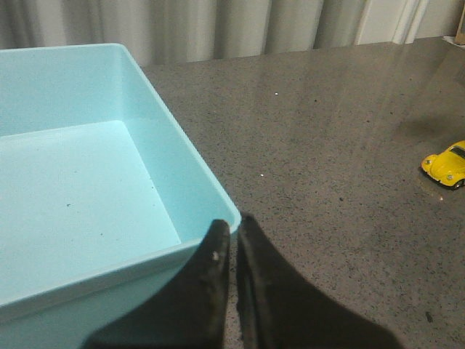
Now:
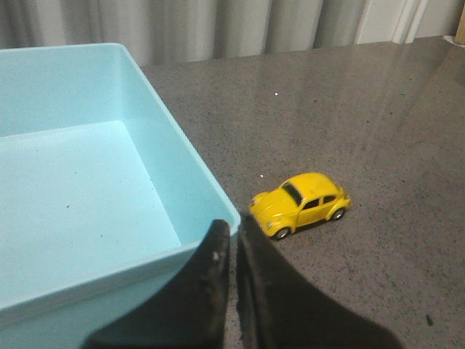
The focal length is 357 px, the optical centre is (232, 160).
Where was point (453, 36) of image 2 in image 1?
[453, 37]
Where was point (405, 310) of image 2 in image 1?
[405, 309]
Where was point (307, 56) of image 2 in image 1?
[307, 56]
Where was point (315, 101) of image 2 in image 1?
[315, 101]
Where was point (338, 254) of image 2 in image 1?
[338, 253]
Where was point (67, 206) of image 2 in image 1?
[68, 205]
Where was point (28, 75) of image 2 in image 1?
[29, 75]
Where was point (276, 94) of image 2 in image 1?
[276, 94]
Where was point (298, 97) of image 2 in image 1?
[299, 97]
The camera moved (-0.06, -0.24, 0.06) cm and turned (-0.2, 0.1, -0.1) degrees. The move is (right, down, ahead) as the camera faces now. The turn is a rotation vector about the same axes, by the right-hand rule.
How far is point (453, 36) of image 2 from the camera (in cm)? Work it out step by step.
Match in image 1: (453, 37)
Lens distortion: small
Corrected for the turn = (453, 37) rotated by (0.2, -0.1, 0.1) degrees = (453, 36)
Shift in x = 453 - 453 = 0 px, too small to triangulate
Estimated depth ≈ 97.6 cm
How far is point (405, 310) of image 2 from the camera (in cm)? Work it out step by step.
Match in image 1: (405, 309)
Lens distortion: small
Corrected for the turn = (405, 309) rotated by (0.2, -0.1, 0.1) degrees = (404, 308)
Shift in y = 308 - 310 = -2 px, too small to triangulate
Estimated depth ≈ 30.0 cm
